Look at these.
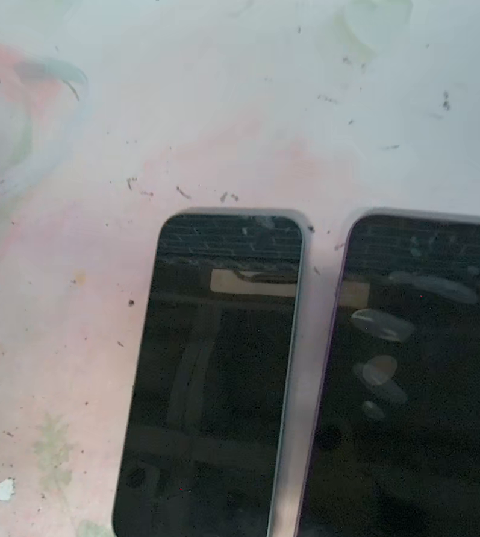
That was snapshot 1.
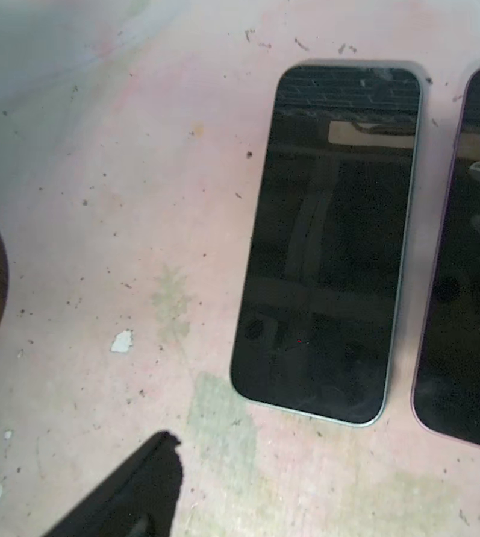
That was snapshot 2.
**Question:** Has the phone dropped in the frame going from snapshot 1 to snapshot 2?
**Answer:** no

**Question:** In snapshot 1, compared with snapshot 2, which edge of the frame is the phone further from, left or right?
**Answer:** right

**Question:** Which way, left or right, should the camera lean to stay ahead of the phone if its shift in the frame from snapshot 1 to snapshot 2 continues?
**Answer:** right

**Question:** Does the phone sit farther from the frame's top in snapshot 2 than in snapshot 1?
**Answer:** no

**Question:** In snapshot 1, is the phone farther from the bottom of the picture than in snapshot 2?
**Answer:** no

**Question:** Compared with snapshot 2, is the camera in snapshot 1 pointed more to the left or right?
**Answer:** right

